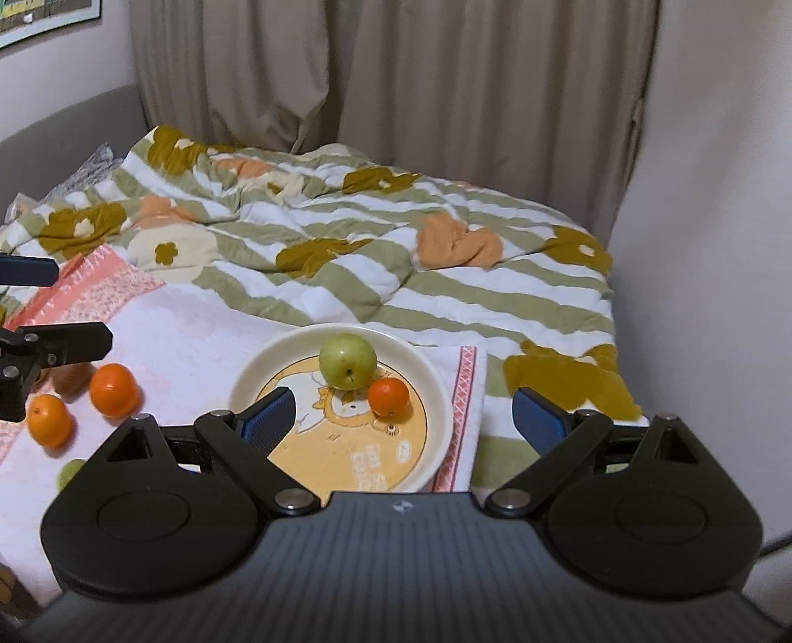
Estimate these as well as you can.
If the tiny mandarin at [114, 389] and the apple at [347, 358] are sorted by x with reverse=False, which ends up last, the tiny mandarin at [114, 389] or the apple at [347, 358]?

The apple

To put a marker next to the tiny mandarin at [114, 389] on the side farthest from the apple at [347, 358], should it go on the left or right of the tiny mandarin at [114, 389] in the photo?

Left

